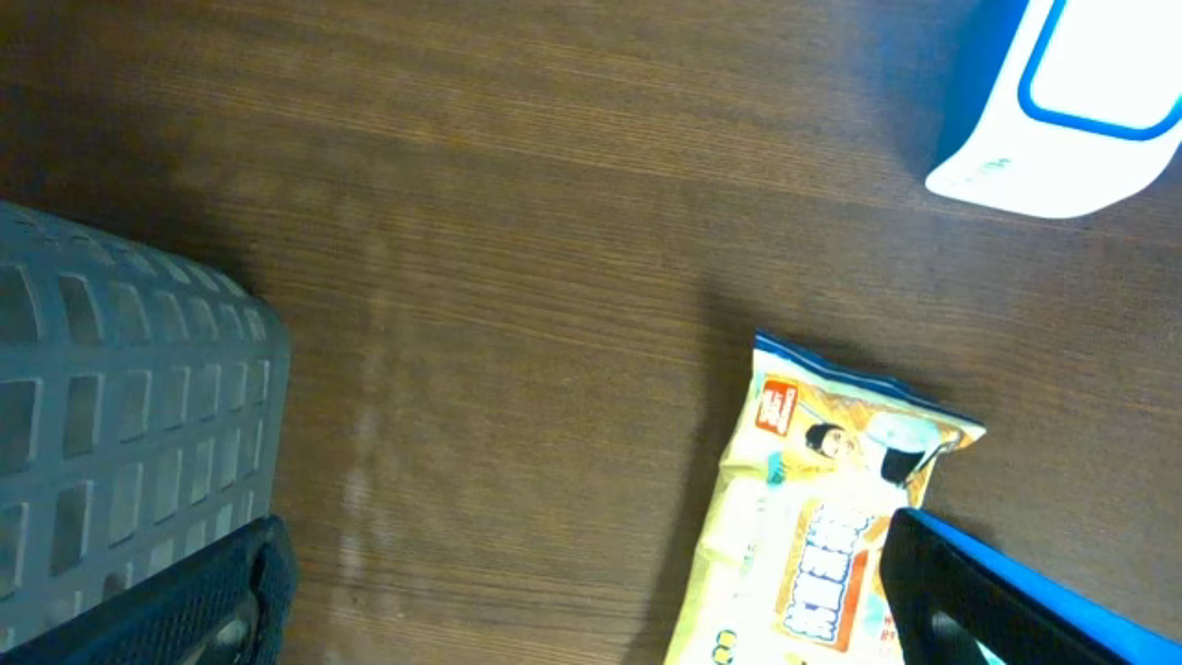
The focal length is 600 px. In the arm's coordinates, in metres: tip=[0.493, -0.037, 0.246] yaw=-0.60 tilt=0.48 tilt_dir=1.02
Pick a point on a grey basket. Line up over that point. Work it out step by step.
Grey basket: at (144, 350)
Spot straight below the gripper: (604, 402)
Error right in the picture ≈ -0.159 m
Error up in the picture ≈ 0.029 m
Picture right, in the arm's axes = (cos(yaw), sin(yaw)) = (cos(-0.60), sin(-0.60)) = (0.825, -0.565)
Picture up, in the arm's axes = (-sin(yaw), cos(yaw)) = (0.565, 0.825)
Move = error right × picture right + error up × picture up = -0.159 × (0.825, -0.565) + 0.029 × (0.565, 0.825) = (-0.115, 0.114) m
New position = tip + move = (0.493, -0.037) + (-0.115, 0.114) = (0.378, 0.077) m
Distance to move = √((-0.115)² + 0.114²) = 0.162 m
Lined up to begin with (within 0.02 m)? 0.162 ≥ 0.02, so no
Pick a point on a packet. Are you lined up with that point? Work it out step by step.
Packet: at (839, 440)
Spot straight below the gripper: (604, 402)
Error right in the picture ≈ 0.122 m
Error up in the picture ≈ -0.016 m
Picture right, in the arm's axes = (cos(yaw), sin(yaw)) = (cos(-0.60), sin(-0.60)) = (0.825, -0.565)
Picture up, in the arm's axes = (-sin(yaw), cos(yaw)) = (0.565, 0.825)
Move = error right × picture right + error up × picture up = 0.122 × (0.825, -0.565) + (-0.016) × (0.565, 0.825) = (0.092, -0.082) m
New position = tip + move = (0.493, -0.037) + (0.092, -0.082) = (0.585, -0.119) m
Distance to move = √(0.092² + (-0.082)²) = 0.123 m
Lined up (within 0.02 m)? 0.123 ≥ 0.02, so no
